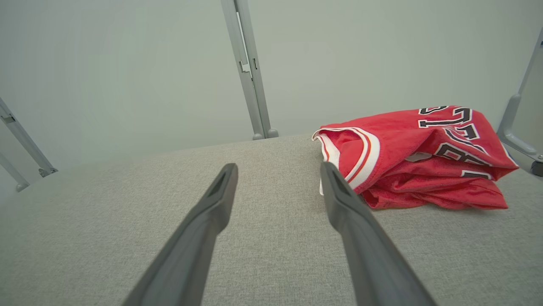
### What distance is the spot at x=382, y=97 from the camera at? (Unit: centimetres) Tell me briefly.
71cm or so.

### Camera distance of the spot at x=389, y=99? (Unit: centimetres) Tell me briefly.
It's roughly 72cm from the lens.

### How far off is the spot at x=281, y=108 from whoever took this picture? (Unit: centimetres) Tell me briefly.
I'd say 75cm.

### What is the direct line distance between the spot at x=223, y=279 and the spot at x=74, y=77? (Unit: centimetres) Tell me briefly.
My estimate is 90cm.

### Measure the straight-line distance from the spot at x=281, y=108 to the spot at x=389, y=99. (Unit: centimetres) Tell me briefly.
approx 38cm

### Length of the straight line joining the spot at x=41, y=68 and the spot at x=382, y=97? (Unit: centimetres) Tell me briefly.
Just about 119cm.

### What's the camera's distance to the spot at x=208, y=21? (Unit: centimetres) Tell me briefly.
I'd estimate 62cm.

